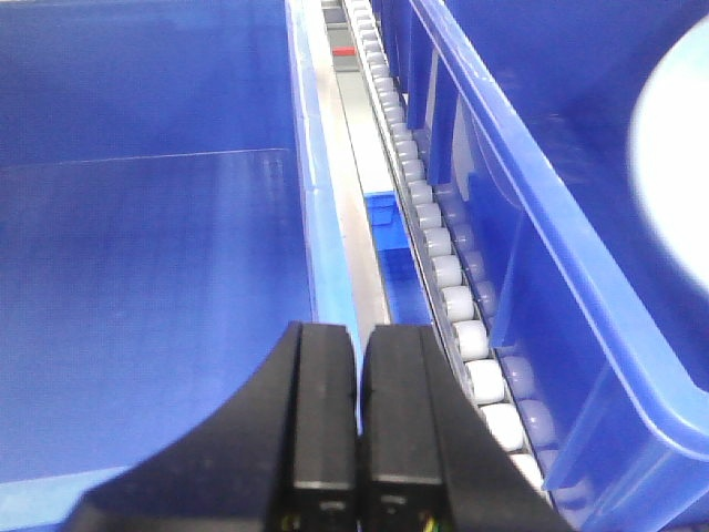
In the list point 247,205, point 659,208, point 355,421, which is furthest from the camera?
point 247,205

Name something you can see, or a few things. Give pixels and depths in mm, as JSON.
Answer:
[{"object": "plate", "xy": [678, 145], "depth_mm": 302}]

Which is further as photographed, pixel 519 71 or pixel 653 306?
pixel 519 71

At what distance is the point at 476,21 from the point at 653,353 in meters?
0.429

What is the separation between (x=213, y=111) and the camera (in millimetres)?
517

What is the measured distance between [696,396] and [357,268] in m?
0.262

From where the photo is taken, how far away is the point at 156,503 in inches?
2.41

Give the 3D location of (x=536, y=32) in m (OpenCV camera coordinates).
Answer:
(0.196, -0.210, 0.554)

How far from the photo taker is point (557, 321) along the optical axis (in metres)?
0.278

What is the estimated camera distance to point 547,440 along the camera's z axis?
326 millimetres

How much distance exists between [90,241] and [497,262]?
33.4 centimetres

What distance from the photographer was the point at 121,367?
1.248 ft

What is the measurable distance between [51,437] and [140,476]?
0.333m

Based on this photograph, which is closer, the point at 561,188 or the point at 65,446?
the point at 561,188

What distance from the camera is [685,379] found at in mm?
188

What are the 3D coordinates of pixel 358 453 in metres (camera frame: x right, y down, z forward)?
(0.003, 0.033, 0.086)

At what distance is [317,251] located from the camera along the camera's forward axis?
0.236 metres

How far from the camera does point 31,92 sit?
481mm
